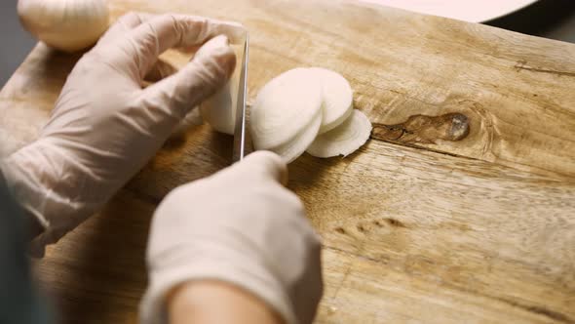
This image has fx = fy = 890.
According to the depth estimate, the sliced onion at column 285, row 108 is 585 mm from the camera.
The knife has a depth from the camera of 594 mm.
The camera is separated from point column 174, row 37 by 602 mm.
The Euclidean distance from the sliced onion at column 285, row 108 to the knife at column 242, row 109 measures 30 mm.
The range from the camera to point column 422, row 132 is 615 mm.
